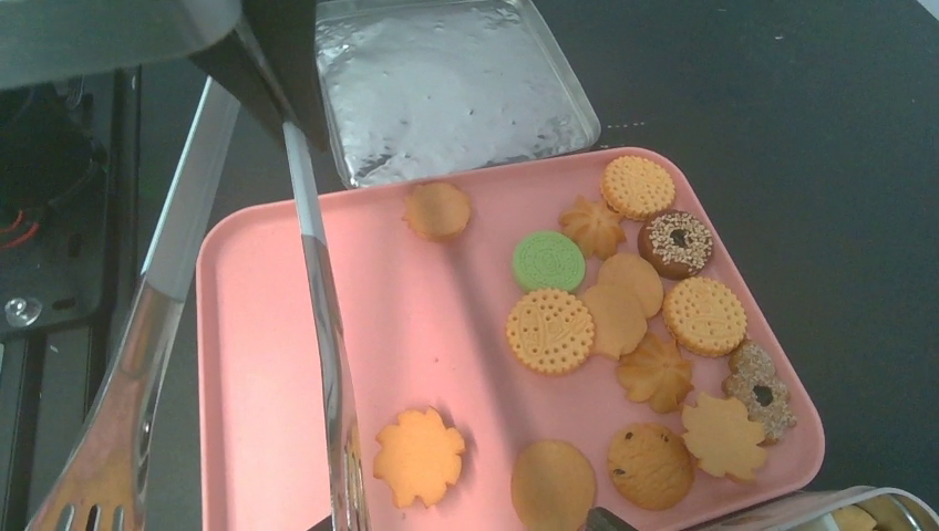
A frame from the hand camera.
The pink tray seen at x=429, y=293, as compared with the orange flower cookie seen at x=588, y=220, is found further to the left in the image.
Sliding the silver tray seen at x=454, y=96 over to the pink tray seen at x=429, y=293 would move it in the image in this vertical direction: down.
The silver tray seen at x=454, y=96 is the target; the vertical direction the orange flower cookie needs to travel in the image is up.
